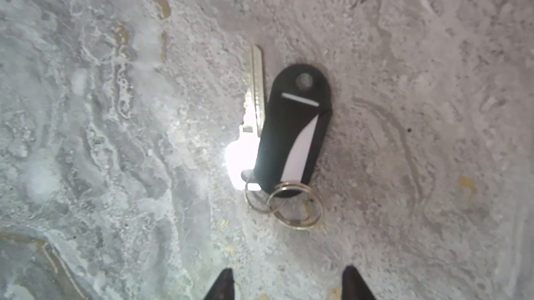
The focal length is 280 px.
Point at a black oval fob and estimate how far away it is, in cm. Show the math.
Location: (300, 97)
Endpoints: (281, 182), (309, 65)
Size in pixels = √((309 − 281)² + (182 − 65)²) = 120 px
Physical size ≈ 4.5 cm
Distance = focal length × physical size / size in pixels = 280 × 4.5 / 120 = 10.5 cm
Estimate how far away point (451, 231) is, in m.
0.115
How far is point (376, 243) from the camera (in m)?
0.119
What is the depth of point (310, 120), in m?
0.106
